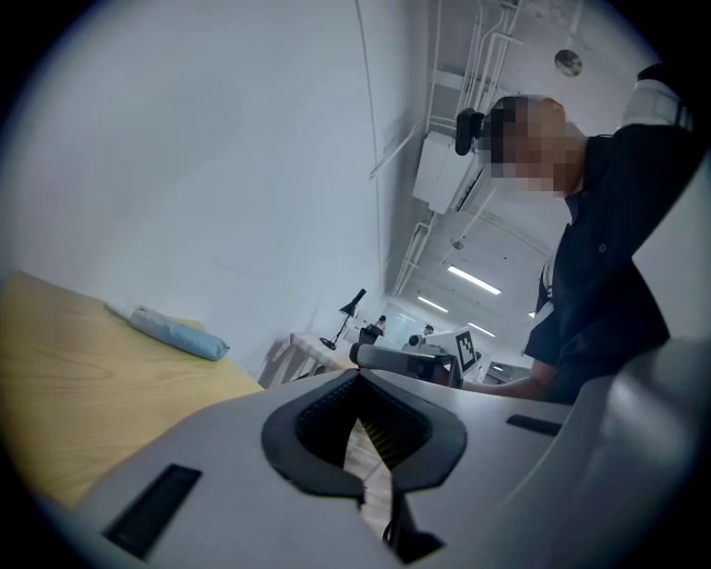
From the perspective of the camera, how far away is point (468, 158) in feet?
4.051

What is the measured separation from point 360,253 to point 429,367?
69.65 inches

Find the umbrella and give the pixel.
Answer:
[178, 331]

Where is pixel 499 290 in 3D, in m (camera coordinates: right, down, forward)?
(2.932, 0.126, 2.841)

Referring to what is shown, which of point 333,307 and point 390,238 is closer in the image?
point 333,307

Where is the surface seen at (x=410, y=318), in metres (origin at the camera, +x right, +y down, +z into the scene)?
(1.853, 1.170, 5.563)

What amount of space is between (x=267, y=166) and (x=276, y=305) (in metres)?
0.714

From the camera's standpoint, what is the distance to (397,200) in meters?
2.202

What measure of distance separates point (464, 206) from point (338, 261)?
5.817 ft

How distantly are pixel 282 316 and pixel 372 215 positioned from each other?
1296 mm

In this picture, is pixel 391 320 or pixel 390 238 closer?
pixel 390 238

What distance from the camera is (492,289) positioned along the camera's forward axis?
292.6cm

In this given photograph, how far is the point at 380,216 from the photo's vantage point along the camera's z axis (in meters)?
1.870

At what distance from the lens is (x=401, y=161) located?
65.59 inches

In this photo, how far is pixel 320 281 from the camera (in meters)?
1.316

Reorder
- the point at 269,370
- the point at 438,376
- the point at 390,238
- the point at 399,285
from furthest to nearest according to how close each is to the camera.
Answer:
1. the point at 399,285
2. the point at 390,238
3. the point at 269,370
4. the point at 438,376

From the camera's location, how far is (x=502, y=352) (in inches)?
196.66

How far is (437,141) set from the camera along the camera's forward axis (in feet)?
4.206
